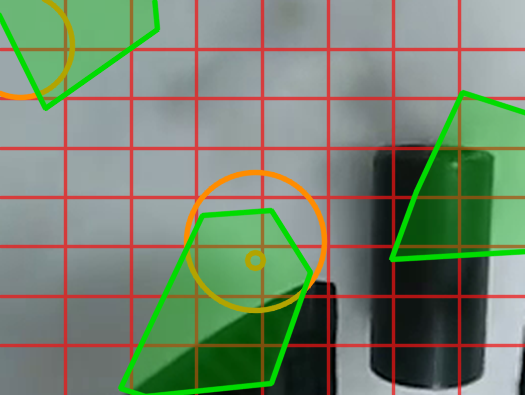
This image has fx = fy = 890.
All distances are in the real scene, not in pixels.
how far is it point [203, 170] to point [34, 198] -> 29 mm
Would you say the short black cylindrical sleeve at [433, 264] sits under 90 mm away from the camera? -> nope
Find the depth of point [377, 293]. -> 131 mm
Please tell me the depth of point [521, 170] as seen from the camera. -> 134 mm
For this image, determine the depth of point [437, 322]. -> 125 mm
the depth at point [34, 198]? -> 152 mm
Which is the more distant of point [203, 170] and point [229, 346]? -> point [203, 170]
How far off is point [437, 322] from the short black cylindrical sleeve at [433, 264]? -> 9 mm
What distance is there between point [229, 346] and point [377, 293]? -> 24 mm
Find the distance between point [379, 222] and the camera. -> 129 mm
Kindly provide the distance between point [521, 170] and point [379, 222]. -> 25 mm
